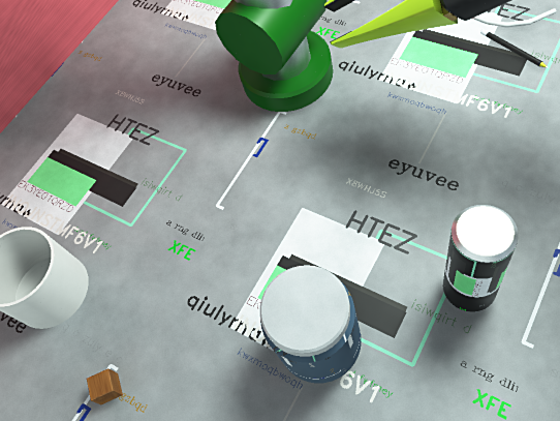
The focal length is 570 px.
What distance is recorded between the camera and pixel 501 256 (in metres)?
0.455

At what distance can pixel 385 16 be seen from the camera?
519 millimetres

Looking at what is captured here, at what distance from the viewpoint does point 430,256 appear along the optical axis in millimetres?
605

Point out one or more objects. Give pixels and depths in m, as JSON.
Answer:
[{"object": "can", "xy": [478, 257], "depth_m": 0.457}, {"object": "pen", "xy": [512, 48], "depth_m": 0.707}, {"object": "mug", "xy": [23, 272], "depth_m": 0.684}]

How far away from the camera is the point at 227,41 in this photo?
673 millimetres

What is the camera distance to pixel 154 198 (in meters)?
0.710

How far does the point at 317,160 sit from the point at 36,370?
0.394 m

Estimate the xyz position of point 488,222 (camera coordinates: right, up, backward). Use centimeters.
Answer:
(17.3, -1.0, -46.8)

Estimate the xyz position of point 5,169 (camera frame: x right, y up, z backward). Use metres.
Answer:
(-0.371, 0.056, -0.780)

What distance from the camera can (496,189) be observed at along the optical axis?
0.627 metres

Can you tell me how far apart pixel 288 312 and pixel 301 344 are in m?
0.030

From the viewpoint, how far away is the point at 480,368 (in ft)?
1.779

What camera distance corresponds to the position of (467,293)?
20.64 inches
